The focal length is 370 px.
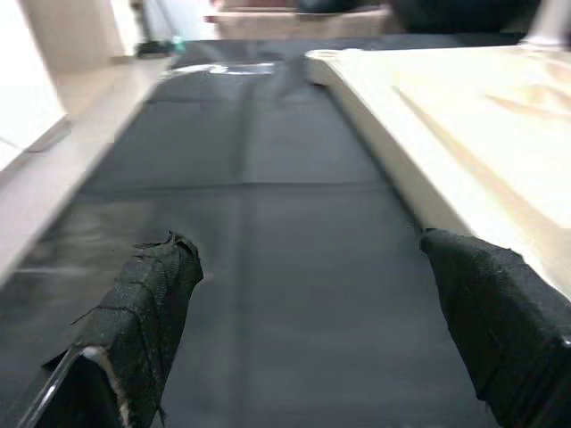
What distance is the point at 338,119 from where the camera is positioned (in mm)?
440

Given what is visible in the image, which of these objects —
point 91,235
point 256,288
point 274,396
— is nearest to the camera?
point 274,396

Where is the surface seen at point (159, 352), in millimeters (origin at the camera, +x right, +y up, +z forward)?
(-27, -28, 77)

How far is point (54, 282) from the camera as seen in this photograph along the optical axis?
0.23 m

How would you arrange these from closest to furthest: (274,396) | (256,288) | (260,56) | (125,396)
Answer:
(125,396), (274,396), (256,288), (260,56)

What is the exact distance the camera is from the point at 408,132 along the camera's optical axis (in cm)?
32.7

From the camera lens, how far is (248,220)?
28.5cm

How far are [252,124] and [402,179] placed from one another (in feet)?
0.66

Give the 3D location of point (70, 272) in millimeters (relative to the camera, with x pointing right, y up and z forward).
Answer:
(-143, -36, 239)

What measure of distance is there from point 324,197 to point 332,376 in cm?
15.9

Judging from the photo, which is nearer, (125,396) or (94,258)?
(125,396)

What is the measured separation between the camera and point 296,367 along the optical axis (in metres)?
0.19

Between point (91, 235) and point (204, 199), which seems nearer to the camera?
point (91, 235)

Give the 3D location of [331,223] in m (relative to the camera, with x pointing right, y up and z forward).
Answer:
(0.032, -0.005, 0.281)

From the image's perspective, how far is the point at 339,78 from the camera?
477mm

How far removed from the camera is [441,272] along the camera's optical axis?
0.10 m

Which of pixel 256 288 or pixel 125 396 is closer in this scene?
pixel 125 396

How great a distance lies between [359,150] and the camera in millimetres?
375

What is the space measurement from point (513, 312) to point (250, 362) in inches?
5.83

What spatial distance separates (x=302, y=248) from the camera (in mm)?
259

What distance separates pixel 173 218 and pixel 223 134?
156 mm

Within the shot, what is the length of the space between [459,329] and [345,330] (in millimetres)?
125

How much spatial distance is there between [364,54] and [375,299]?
42.4 cm
